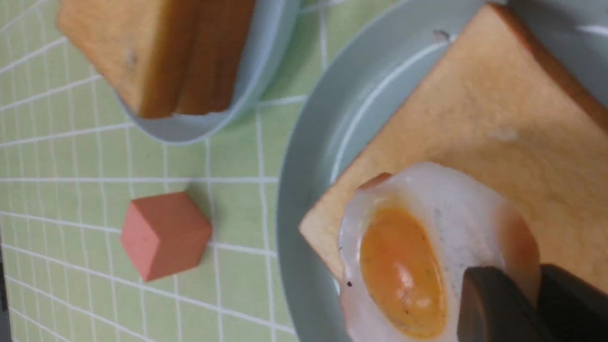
[request] The spot at column 376, row 51 is how far from the camera?
1) 146.0 cm 2) 75.0 cm 3) 19.8 cm 4) 38.5 cm
[reply] 3
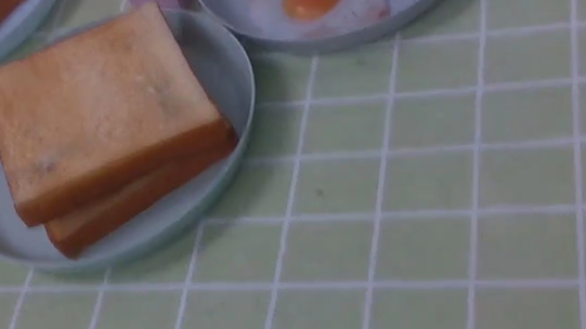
[request] The spot at column 36, row 65 is how far from the camera?
1) 36.7 cm 2) 57.1 cm
[reply] 2
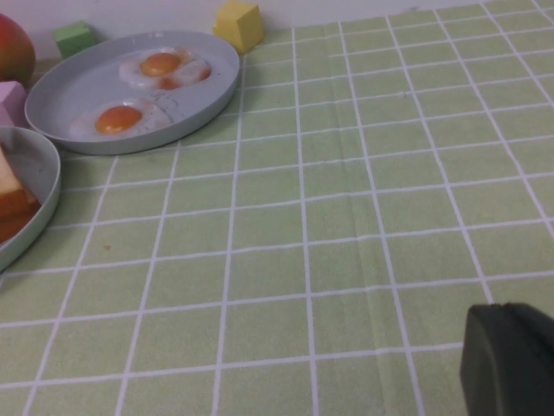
[request] The spot at column 120, row 76 is how far from the camera?
1) 49.9 cm 2) 93.9 cm 3) 26.6 cm 4) 176.4 cm
[reply] 1
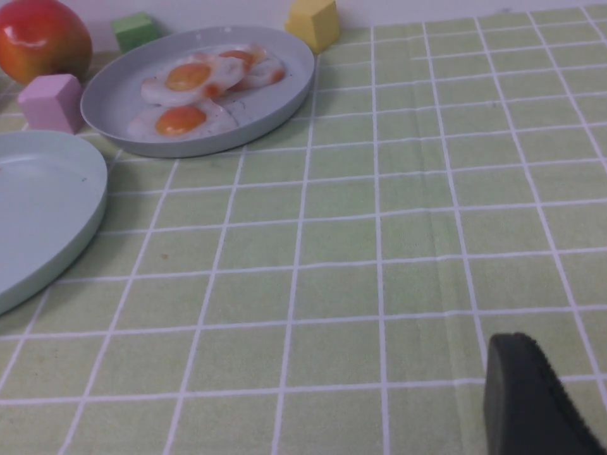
[request] The spot at column 574, row 85 is how far from the camera?
1) 41.5 cm 2) 25.0 cm
[reply] 1
